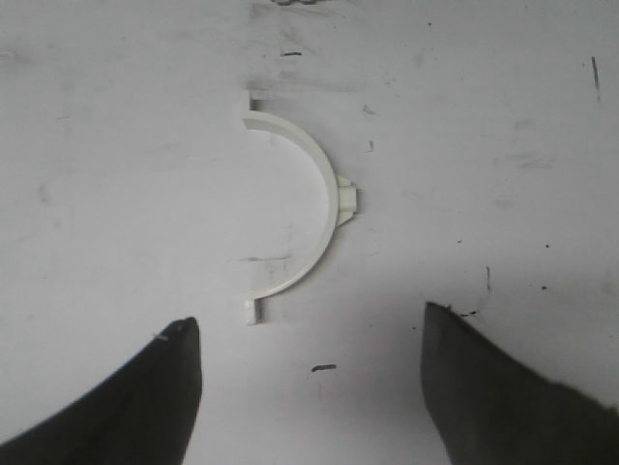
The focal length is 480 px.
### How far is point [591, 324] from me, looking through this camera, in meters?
0.302

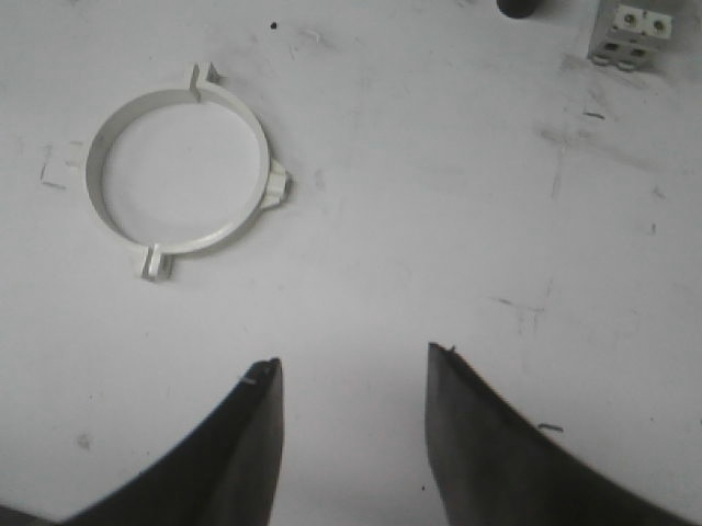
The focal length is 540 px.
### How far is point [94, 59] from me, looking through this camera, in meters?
0.388

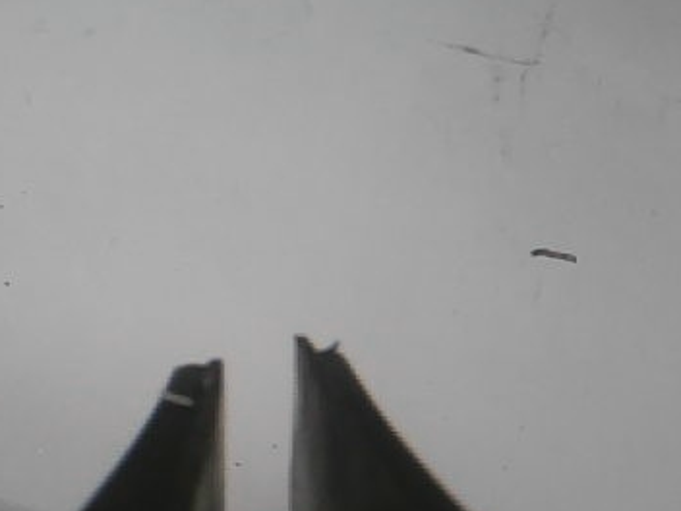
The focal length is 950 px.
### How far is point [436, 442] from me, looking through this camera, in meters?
0.330

